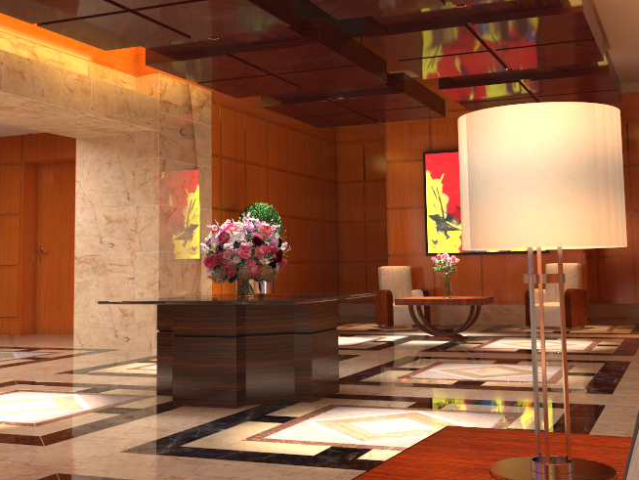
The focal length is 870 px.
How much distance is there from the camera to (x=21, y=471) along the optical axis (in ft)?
14.2

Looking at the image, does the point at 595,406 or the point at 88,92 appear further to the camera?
the point at 88,92

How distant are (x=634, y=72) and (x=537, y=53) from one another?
5.96 m

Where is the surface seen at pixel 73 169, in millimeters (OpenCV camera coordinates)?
(-3863, -1110, 13631)

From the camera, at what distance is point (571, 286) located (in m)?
13.0

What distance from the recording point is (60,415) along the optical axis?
5952mm

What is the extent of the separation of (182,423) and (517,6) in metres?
4.95

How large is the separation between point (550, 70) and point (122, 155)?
18.3ft

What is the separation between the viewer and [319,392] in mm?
6440

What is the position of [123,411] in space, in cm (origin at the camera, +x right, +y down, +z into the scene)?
(-135, 117, 610)

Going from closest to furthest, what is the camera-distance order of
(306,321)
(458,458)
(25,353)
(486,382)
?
(458,458) → (306,321) → (486,382) → (25,353)

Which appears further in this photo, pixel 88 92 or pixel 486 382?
pixel 88 92

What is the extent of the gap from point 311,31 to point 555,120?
757 cm

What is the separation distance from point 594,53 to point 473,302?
3.46 metres

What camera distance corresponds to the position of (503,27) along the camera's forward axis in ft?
27.5

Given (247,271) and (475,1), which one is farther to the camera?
(475,1)

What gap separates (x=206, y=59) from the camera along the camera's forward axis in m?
9.50

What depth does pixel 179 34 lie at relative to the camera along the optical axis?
8.48 m

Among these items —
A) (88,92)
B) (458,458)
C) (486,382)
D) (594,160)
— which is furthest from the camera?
(88,92)

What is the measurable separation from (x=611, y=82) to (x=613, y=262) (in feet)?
17.0

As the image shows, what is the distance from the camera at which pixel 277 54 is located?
30.6 feet

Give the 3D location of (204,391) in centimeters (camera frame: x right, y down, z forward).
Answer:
(-81, 106, 620)

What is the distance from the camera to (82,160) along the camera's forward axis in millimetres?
11500
